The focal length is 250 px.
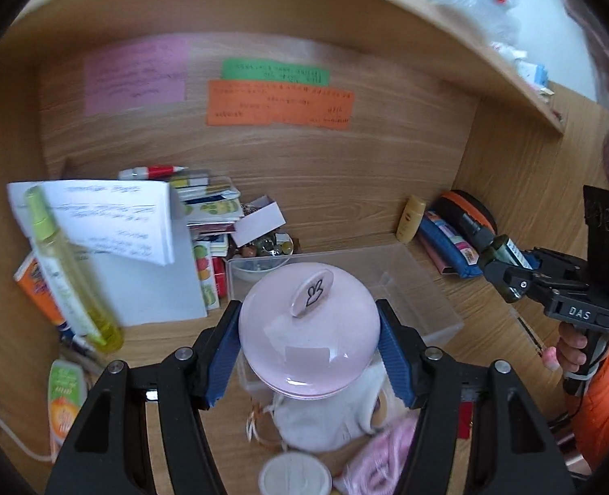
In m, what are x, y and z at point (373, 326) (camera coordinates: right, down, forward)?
(0.026, 0.030, 0.090)

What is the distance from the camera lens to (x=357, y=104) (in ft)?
1.06

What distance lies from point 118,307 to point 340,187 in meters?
0.38

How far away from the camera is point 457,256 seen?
0.39 m

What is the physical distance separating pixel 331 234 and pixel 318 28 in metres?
0.35

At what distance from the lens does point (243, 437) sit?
0.623 feet

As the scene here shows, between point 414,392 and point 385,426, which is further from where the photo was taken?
point 385,426

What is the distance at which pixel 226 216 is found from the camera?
24.9cm

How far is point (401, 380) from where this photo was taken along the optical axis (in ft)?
0.23

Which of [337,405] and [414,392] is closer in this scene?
[414,392]

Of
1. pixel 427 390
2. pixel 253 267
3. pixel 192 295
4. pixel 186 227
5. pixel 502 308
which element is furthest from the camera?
pixel 502 308

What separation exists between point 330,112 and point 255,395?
14.11 inches

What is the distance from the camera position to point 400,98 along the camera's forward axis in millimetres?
339

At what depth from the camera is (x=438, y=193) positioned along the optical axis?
0.51 m

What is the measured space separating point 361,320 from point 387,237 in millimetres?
453

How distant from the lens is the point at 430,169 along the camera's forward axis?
46.3 centimetres

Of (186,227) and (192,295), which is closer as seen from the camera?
(186,227)

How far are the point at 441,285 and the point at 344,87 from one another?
0.38 m

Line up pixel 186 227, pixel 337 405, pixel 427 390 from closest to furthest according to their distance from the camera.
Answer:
1. pixel 427 390
2. pixel 337 405
3. pixel 186 227

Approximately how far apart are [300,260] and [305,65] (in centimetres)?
26.0

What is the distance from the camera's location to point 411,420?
0.19 m

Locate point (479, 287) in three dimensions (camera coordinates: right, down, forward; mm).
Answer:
(359, 83, 417)

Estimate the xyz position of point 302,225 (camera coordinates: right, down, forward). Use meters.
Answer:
(-0.003, -0.037, 0.429)
